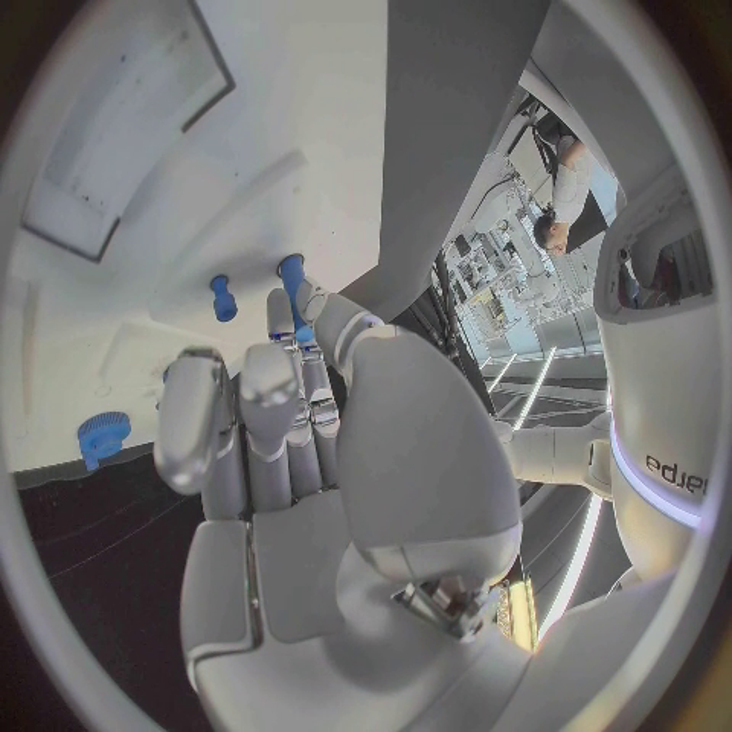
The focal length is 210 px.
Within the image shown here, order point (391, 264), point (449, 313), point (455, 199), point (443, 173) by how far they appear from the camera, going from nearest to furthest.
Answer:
1. point (443, 173)
2. point (455, 199)
3. point (391, 264)
4. point (449, 313)

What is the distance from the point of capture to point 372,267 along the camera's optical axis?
0.782ft

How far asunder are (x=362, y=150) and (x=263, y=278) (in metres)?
0.094

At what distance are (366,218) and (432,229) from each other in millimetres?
141

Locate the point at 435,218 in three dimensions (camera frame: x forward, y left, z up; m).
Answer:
(0.223, -0.097, 0.147)

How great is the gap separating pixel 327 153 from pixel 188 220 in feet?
0.236

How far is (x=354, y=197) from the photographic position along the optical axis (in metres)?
0.124

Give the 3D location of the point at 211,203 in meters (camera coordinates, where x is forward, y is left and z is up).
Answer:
(0.066, 0.065, 0.057)

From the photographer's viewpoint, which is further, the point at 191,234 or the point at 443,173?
the point at 443,173

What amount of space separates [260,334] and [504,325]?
3706 mm

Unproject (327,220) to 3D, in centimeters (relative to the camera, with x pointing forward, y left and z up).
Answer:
(12.7, 2.1, 8.0)

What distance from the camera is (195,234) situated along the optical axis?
0.235 feet

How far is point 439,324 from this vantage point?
27.60 inches

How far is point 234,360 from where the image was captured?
20.2 cm

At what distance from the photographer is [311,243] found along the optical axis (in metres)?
0.137

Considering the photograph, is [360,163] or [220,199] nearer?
[220,199]

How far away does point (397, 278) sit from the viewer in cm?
33.1

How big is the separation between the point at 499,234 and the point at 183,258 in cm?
358.7

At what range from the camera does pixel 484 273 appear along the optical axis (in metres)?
2.771

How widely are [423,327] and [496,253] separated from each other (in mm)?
2974

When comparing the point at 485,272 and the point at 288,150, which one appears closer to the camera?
the point at 288,150

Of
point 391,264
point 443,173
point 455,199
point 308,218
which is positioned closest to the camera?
point 308,218

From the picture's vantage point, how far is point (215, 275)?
0.327ft
